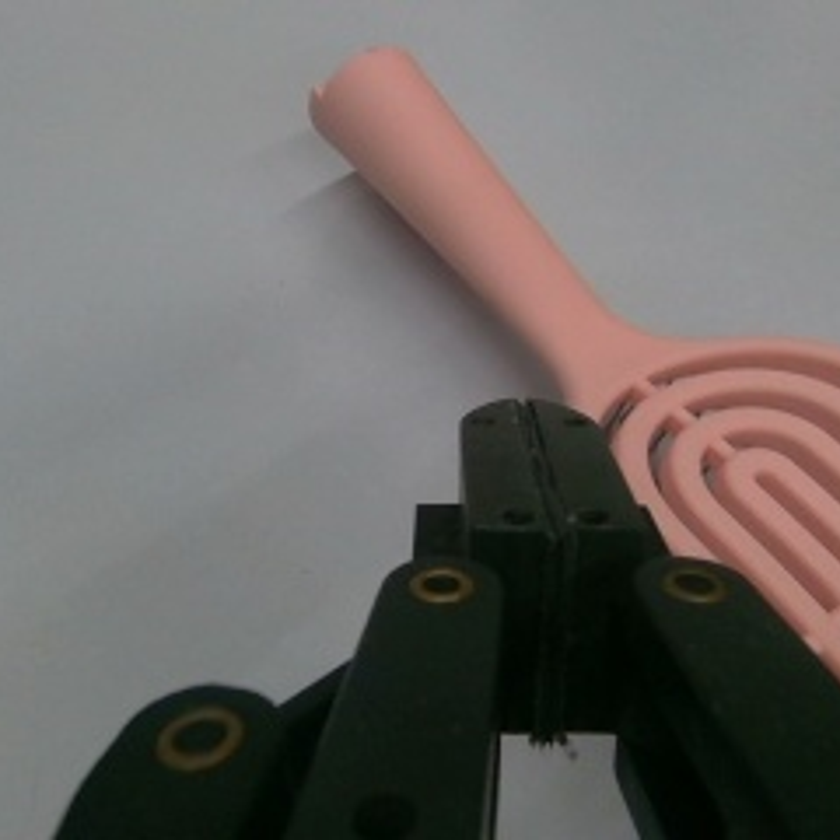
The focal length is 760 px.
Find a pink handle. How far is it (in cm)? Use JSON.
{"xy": [383, 113], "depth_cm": 17.9}
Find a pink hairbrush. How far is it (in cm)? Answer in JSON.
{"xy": [810, 477], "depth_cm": 13.6}
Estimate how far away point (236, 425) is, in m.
0.173
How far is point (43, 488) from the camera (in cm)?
16.3
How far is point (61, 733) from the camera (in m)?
0.138
